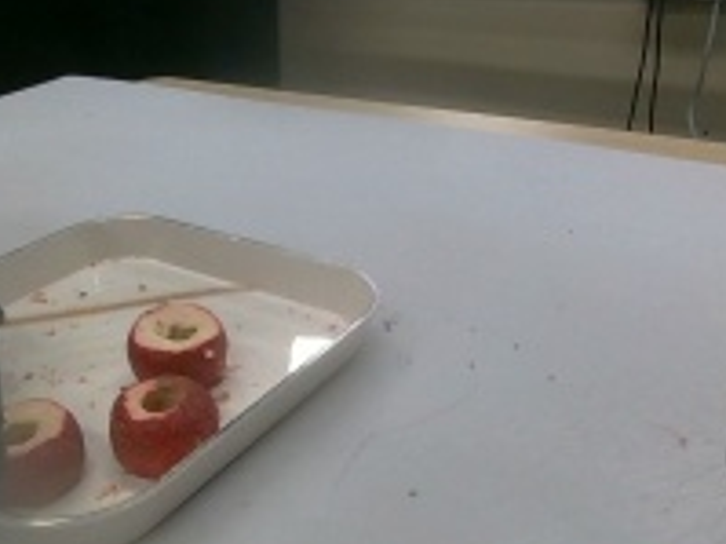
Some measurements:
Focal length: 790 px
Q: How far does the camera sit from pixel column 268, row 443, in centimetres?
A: That's 22.5 cm.
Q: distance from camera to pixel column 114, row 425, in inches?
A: Somewhere near 8.1 in.
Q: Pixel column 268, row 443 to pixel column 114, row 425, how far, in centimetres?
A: About 4.4 cm, straight-line.
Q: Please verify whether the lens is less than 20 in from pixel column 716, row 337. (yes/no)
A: Yes.
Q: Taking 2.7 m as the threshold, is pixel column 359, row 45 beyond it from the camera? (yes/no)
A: No.
